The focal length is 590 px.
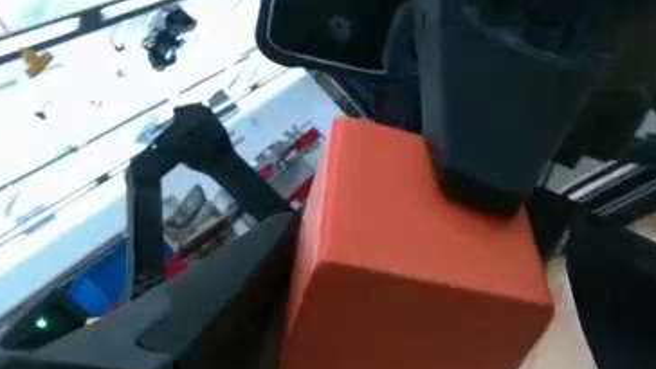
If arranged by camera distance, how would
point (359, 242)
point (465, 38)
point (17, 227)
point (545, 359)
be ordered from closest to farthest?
1. point (359, 242)
2. point (465, 38)
3. point (545, 359)
4. point (17, 227)

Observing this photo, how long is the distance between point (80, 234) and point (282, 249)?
4386 mm

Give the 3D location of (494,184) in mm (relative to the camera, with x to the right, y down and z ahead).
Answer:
(24, 0, 82)

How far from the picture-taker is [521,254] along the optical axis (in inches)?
3.17

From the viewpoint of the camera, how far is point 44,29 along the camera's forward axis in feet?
11.69

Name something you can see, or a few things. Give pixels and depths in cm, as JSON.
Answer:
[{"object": "block", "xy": [402, 283], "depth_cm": 7.3}]

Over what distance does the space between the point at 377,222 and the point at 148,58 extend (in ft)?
15.17

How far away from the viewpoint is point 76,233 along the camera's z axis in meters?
4.14

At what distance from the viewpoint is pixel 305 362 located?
0.08m

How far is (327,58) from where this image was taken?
0.19 metres

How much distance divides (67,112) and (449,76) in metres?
4.42

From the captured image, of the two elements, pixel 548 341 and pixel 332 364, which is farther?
pixel 548 341

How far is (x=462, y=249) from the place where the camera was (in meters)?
0.08

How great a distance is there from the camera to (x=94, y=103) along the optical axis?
4220 millimetres

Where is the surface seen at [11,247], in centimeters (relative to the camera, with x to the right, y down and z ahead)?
(-200.7, 39.4, 394.7)

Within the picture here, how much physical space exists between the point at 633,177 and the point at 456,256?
1.932 ft

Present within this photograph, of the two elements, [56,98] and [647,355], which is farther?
[56,98]

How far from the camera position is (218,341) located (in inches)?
2.77
